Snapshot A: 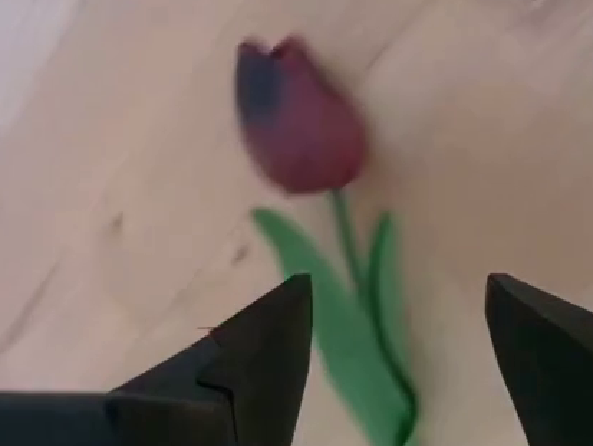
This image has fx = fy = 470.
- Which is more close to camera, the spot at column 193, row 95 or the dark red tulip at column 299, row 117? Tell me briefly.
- I'd say the dark red tulip at column 299, row 117.
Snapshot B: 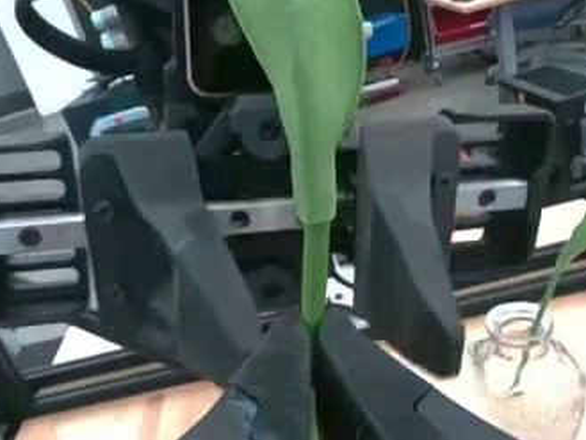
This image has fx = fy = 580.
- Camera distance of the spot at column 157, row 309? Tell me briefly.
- 0.148 m, roughly.
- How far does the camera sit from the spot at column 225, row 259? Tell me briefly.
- 0.124 m, roughly.
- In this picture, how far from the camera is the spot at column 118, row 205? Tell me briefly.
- 0.144 m or so.
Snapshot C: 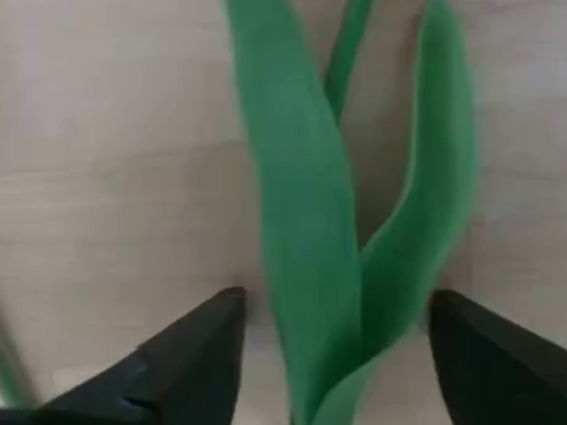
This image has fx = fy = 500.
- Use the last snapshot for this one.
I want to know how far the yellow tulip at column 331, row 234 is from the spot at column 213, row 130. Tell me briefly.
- Around 0.030 m.
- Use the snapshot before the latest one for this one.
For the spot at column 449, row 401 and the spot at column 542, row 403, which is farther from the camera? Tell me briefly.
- The spot at column 542, row 403 is deeper.
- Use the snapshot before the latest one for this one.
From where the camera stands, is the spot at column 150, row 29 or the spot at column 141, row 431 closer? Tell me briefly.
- Looks like the spot at column 150, row 29.
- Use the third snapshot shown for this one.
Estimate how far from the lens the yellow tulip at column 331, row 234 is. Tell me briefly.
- 0.087 m from the camera.
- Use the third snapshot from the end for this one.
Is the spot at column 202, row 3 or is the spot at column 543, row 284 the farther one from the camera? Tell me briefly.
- The spot at column 202, row 3 lies farther out.
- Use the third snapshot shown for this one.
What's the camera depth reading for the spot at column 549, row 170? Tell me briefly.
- Roughly 0.093 m from the viewpoint.
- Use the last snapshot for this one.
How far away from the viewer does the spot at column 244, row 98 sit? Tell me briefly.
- Around 0.088 m.
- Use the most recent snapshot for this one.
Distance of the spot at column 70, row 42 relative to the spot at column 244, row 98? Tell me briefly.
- Approximately 0.035 m.
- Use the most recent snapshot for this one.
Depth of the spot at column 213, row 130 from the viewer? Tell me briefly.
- It's 0.096 m away.
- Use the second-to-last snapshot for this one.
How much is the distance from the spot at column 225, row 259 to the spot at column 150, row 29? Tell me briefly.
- About 0.118 m, straight-line.
